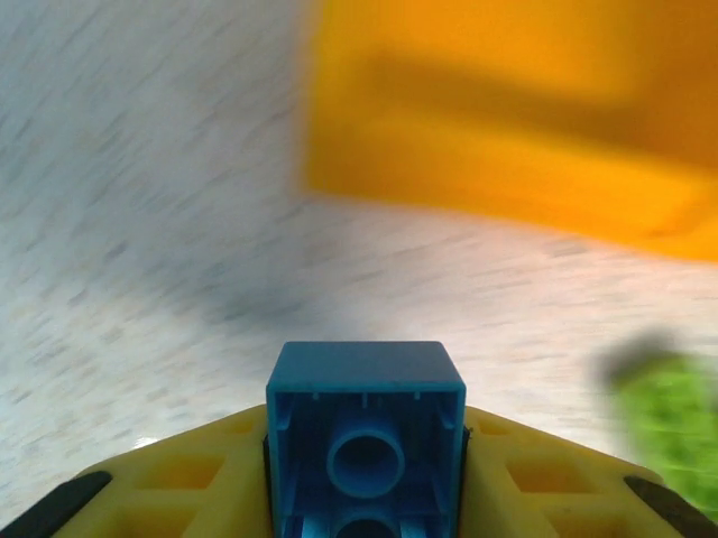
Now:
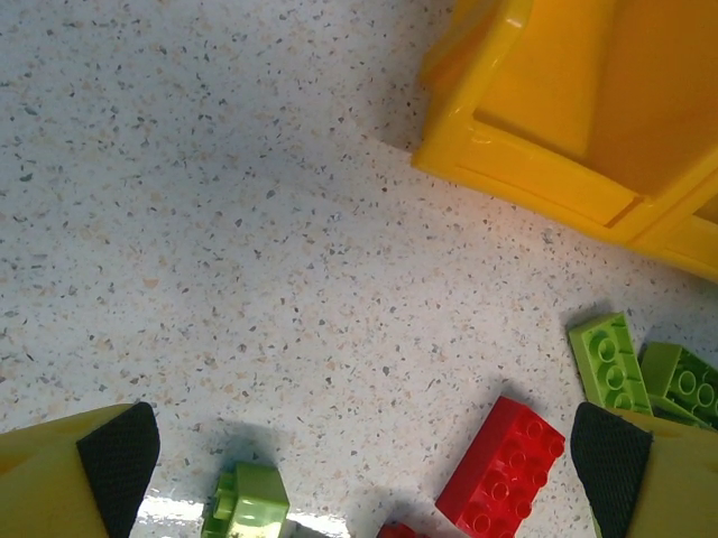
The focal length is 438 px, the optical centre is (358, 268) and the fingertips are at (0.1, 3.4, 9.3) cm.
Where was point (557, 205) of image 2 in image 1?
[564, 212]
